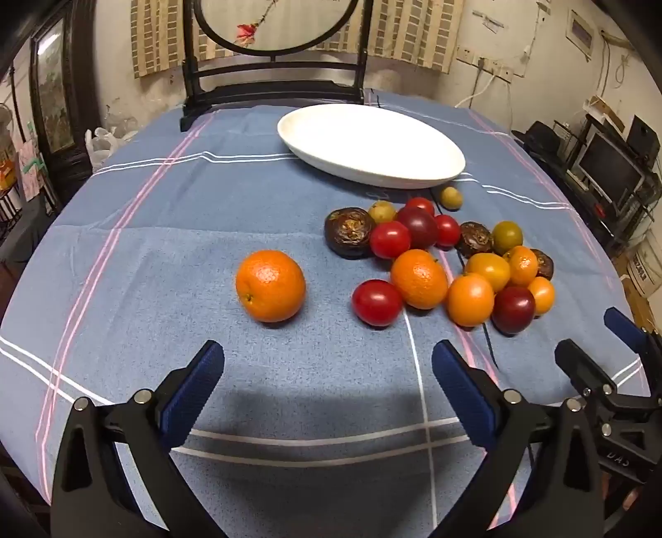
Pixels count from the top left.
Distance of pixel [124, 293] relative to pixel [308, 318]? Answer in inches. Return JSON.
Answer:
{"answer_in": 6}
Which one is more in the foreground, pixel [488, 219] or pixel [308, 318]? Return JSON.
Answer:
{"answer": "pixel [308, 318]"}
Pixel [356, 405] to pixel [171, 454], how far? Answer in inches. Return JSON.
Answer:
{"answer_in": 5}
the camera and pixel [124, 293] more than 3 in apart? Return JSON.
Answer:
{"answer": true}
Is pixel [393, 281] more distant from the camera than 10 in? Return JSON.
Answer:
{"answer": false}
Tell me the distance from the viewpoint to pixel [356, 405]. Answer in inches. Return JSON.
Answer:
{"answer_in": 5}
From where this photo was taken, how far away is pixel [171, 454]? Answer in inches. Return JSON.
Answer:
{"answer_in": 4}
